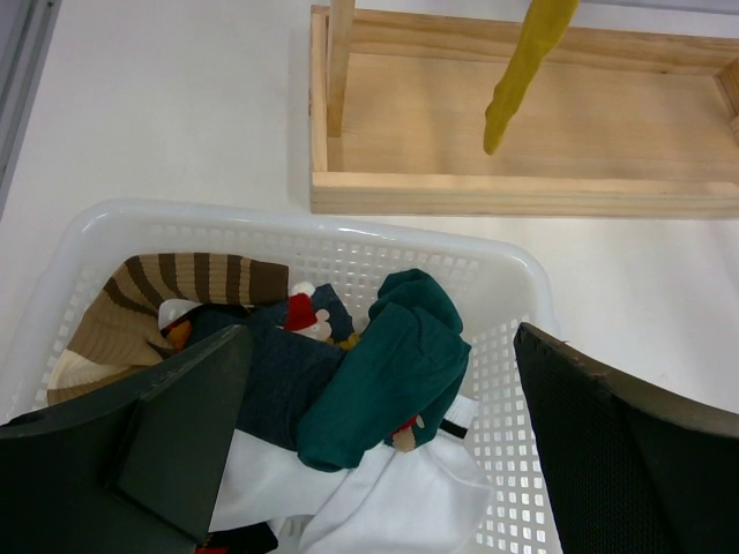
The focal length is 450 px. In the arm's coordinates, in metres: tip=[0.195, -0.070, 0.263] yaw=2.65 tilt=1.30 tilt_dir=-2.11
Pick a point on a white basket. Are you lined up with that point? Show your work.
White basket: pixel (497, 283)
Where the gripper would land if it went straight down: (343, 412)
Error right in the picture ≈ 0.119 m
Error up in the picture ≈ 0.101 m
Picture right, in the arm's axes = (cos(yaw), sin(yaw)) = (cos(2.65), sin(2.65)) = (-0.882, 0.472)
Picture up, in the arm's axes = (-sin(yaw), cos(yaw)) = (-0.472, -0.882)
Move = error right * picture right + error up * picture up = 0.119 * (-0.882, 0.472) + 0.101 * (-0.472, -0.882) = (-0.153, -0.033) m
New position = tip + move = (0.195, -0.070) + (-0.153, -0.033) = (0.042, -0.103) m
Length of the move = sqrt((-0.153)^2 + (-0.033)^2) = 0.157 m
Lined up (within 0.02 m)? 0.157 >= 0.02, so no
